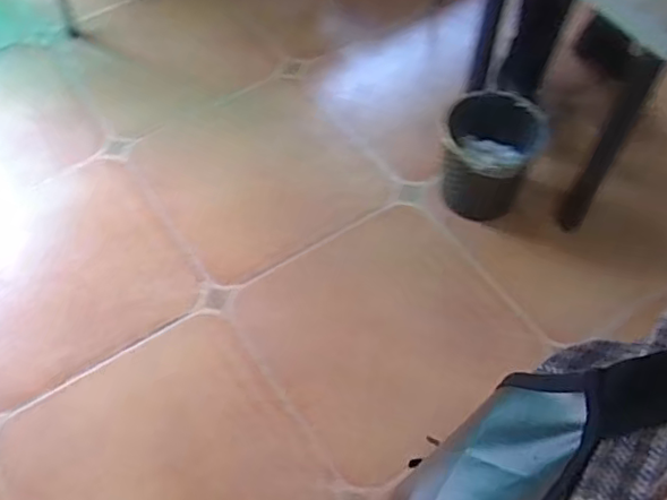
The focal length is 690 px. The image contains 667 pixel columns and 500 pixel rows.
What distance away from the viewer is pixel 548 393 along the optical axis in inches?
13.64

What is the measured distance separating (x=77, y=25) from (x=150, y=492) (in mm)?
1637

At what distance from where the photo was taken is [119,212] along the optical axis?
76.05 inches

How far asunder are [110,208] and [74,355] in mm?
450

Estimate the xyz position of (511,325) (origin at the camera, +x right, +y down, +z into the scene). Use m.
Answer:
(0.456, 0.193, 1.765)

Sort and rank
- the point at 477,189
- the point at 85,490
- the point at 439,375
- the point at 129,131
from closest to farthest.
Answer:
the point at 85,490, the point at 439,375, the point at 477,189, the point at 129,131

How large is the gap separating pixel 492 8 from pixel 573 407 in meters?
2.27

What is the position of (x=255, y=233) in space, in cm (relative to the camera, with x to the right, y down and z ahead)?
(-23.3, -4.9, 205.1)

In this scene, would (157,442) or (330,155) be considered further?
(330,155)

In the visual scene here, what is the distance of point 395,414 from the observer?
5.362 feet

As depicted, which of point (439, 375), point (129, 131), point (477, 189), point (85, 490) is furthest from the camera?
point (129, 131)

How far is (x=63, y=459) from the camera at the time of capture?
1.53m

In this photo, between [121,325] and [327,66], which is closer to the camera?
[121,325]

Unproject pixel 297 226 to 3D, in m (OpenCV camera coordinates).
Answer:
(-0.110, -0.071, 2.096)

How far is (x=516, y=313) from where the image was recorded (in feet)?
5.82

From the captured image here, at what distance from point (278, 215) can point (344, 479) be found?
33.82 inches

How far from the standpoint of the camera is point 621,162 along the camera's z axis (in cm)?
189.7

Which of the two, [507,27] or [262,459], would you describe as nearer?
[262,459]

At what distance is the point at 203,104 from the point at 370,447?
132.9cm

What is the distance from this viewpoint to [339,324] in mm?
1771

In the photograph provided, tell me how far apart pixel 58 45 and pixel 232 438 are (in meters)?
1.52

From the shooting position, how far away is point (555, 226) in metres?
1.88

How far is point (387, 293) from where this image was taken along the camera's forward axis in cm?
182.2
